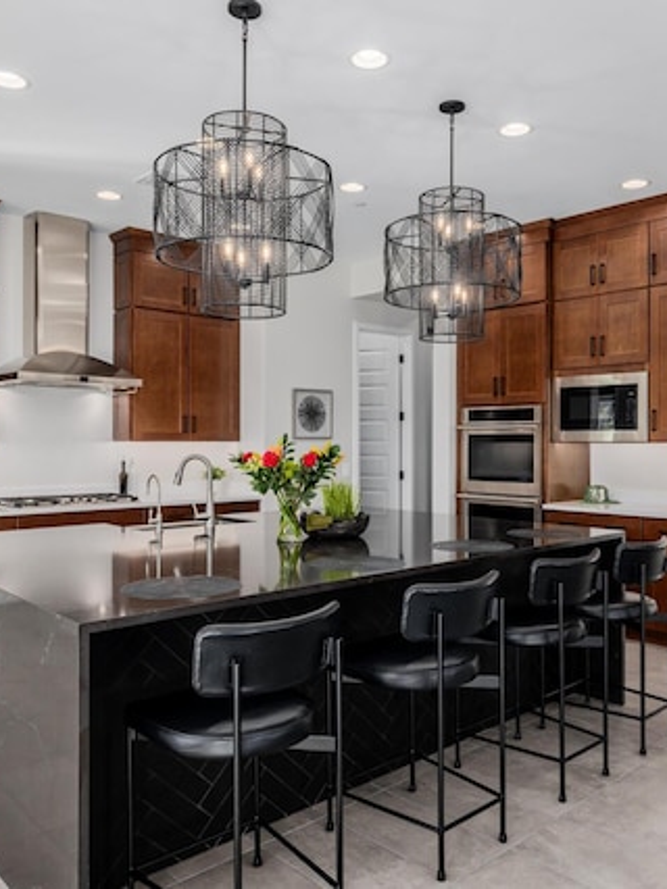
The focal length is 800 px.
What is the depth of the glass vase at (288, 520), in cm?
330.9
